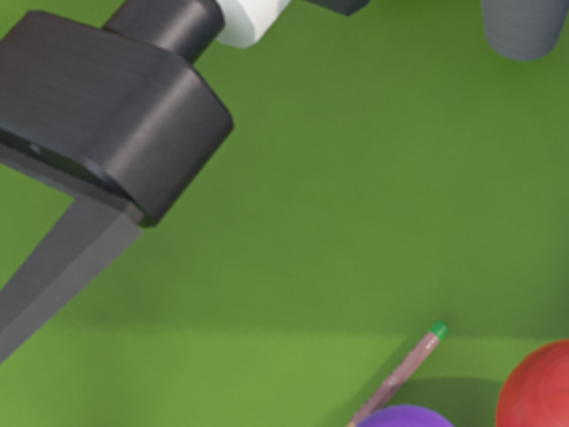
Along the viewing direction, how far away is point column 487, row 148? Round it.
Looks like 69 cm.
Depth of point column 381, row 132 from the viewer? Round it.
70 cm from the camera.
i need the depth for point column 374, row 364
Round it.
I'd estimate 62 cm.
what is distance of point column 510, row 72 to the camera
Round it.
72 cm or so.
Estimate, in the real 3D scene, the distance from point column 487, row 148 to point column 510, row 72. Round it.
That's roughly 6 cm.
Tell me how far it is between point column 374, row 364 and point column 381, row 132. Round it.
Roughly 16 cm in a straight line.
